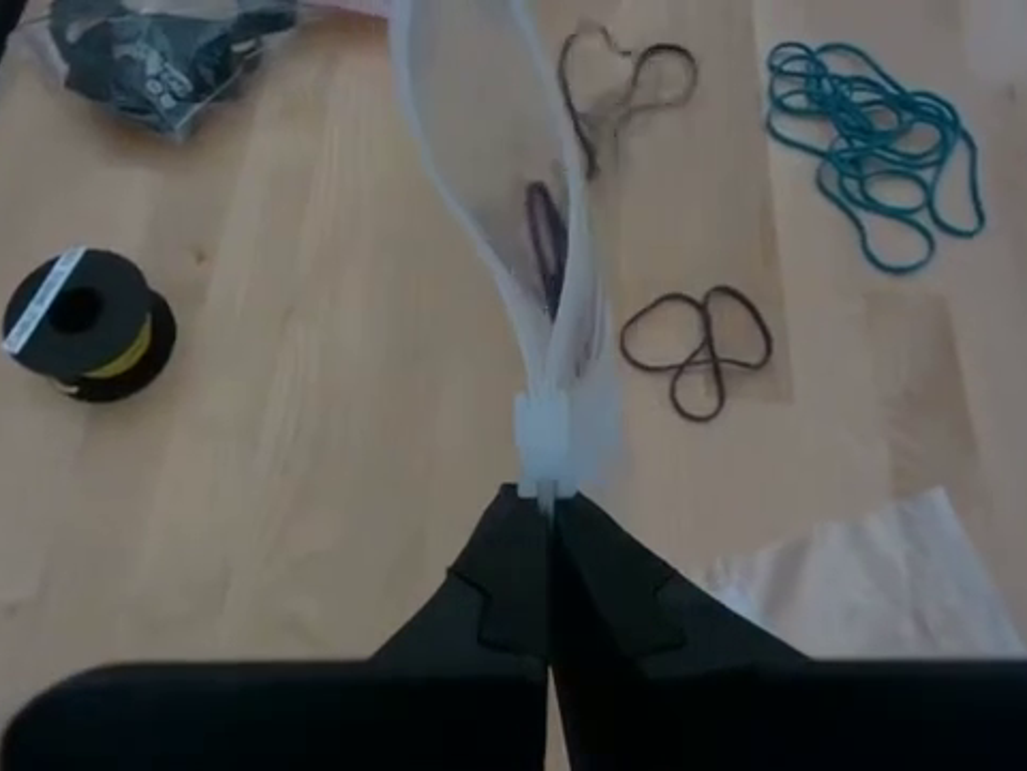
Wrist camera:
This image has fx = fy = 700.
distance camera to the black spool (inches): 12.4
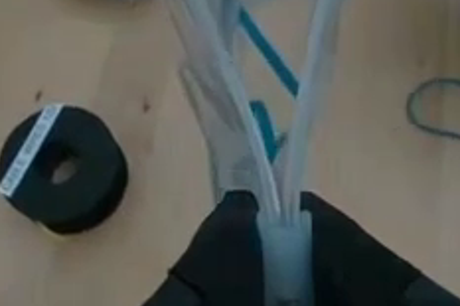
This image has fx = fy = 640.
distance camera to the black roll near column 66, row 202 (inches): 13.6
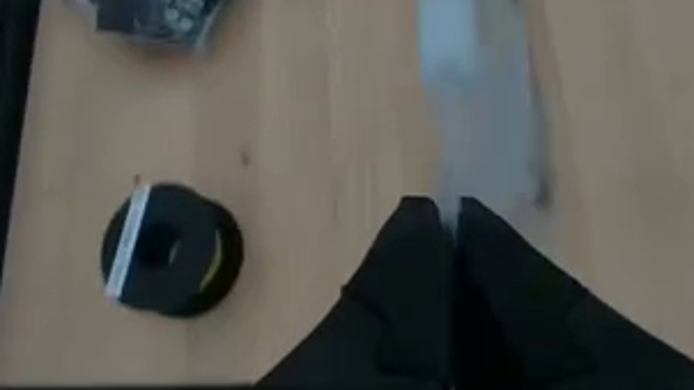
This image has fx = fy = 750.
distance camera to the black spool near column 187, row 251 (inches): 14.9
